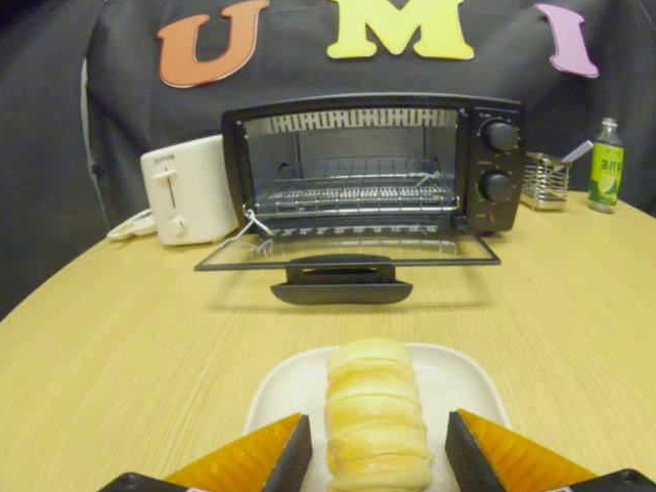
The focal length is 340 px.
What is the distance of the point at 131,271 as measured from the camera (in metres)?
0.41

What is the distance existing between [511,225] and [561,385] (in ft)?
0.79

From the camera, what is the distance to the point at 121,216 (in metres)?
0.85

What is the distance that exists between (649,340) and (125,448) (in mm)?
401

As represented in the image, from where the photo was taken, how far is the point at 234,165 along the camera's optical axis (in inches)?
14.38

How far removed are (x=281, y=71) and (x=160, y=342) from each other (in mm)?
719

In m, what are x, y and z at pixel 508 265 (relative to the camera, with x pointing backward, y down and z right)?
(-0.317, 0.018, 0.188)

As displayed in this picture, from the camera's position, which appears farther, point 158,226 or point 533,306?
point 158,226

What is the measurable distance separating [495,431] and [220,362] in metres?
0.19

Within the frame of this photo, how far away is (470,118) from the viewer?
30.4 centimetres

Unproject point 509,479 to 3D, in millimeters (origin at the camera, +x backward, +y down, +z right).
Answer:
(-66, 80, 53)

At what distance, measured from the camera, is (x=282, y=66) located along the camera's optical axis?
2.257ft

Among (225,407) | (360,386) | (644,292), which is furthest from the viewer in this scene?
(644,292)

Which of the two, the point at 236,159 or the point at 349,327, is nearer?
the point at 349,327

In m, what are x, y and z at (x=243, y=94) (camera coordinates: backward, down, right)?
(-0.712, -0.421, -0.214)

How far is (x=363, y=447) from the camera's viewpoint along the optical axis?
0.373 ft

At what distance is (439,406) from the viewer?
0.516 feet

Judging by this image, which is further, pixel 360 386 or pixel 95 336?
pixel 95 336

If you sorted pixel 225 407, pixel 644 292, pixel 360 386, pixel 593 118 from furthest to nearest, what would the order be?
1. pixel 593 118
2. pixel 644 292
3. pixel 225 407
4. pixel 360 386

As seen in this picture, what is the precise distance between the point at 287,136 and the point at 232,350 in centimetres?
41.9

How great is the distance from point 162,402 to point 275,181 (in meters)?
0.36

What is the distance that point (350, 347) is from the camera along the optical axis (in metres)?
0.18

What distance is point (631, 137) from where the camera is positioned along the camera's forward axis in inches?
24.15
